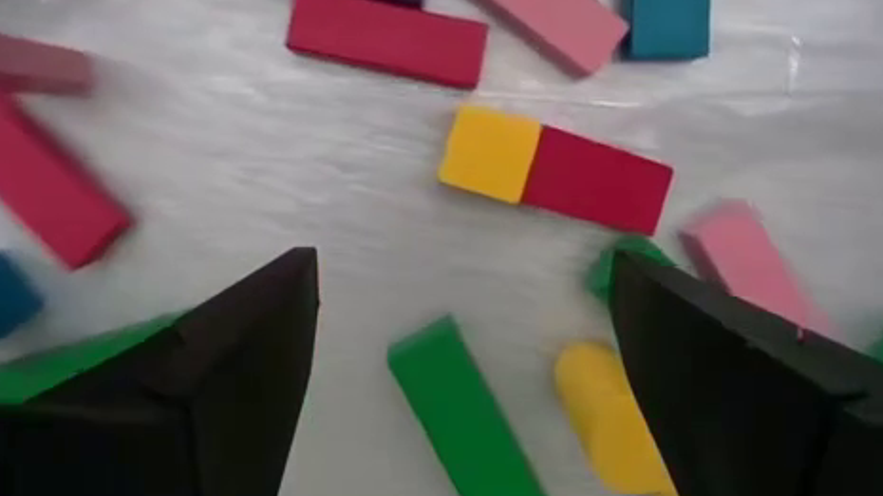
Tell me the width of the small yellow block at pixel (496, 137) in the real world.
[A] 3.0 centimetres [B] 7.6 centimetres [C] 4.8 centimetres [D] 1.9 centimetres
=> A
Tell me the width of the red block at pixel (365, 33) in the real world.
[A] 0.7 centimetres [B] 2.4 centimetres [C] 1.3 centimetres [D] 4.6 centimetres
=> B
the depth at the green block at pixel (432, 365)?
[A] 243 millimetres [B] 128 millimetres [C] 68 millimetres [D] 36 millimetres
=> A
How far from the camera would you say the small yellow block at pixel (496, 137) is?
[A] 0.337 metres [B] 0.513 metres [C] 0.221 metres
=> C
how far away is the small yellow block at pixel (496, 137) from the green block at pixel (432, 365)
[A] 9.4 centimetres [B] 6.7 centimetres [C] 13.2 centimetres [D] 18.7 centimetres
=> A
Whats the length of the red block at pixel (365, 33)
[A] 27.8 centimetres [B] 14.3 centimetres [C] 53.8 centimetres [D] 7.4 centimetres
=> D
